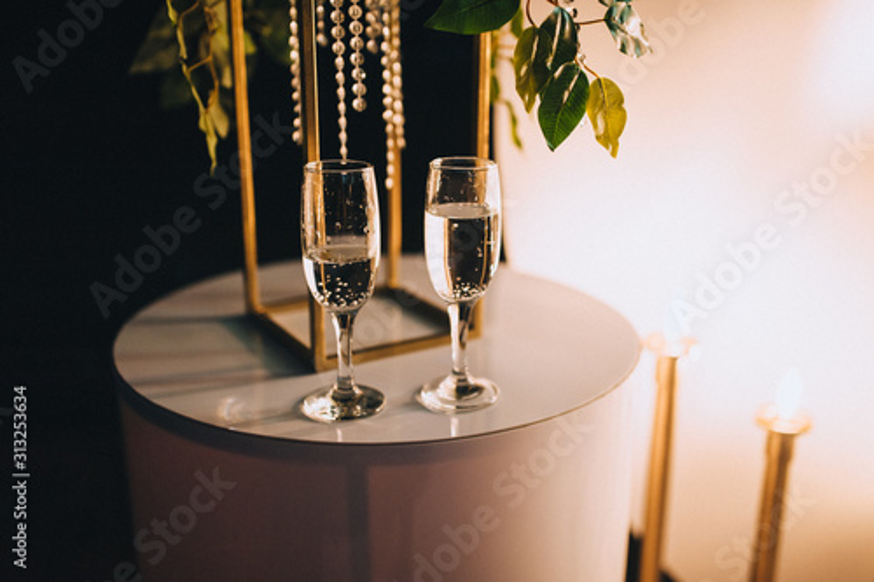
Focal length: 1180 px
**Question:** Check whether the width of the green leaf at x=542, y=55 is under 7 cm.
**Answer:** Yes

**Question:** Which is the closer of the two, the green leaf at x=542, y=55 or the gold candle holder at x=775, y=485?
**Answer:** The green leaf

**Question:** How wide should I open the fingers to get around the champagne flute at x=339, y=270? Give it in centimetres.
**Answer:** Approximately 5.2 cm

